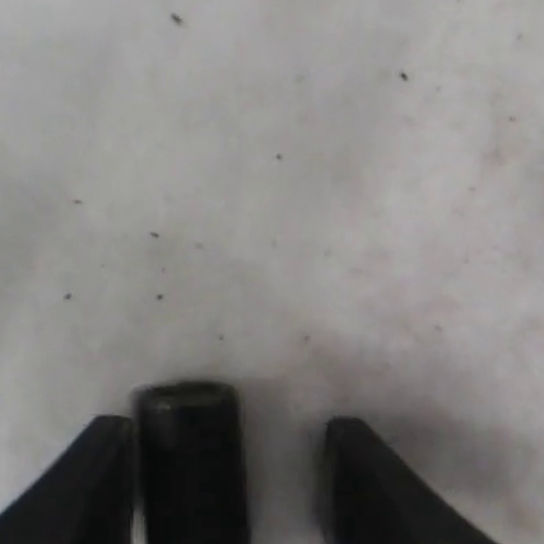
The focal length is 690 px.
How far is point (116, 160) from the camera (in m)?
0.13
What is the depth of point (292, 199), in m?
0.13
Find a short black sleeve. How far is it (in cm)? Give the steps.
Position in the image: (189, 497)
Edges: (142, 503), (247, 495)
Size in the image = √((247 - 142)² + (503 - 495)²) = 105 px
True size ≈ 1.8 cm
Depth = focal length × true size / size in the image = 690 × 1.8 / 105 = 11.8 cm
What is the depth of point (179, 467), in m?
0.11
